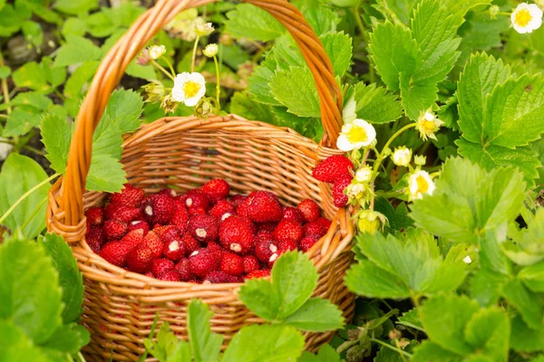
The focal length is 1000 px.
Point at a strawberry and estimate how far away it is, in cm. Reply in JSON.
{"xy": [333, 168], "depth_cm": 47.5}
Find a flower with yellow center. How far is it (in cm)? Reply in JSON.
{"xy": [355, 136], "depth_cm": 47.1}
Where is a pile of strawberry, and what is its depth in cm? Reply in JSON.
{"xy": [201, 232], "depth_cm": 51.9}
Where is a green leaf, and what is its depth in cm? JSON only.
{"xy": [66, 276], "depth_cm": 43.0}
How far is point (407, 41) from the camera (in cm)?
50.8
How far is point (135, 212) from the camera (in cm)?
52.9
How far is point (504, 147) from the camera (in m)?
0.502
